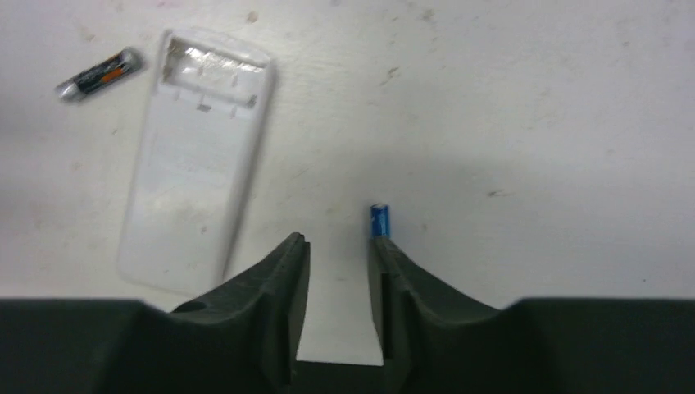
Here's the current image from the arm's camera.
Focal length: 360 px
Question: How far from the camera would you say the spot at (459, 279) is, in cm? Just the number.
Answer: 21.6

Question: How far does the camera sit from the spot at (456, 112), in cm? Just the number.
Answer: 19.6

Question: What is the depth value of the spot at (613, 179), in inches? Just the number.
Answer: 8.3

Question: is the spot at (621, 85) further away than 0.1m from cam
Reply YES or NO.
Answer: YES

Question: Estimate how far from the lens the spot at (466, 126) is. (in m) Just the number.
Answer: 0.198

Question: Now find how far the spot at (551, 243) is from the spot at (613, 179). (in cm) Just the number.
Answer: 5.2

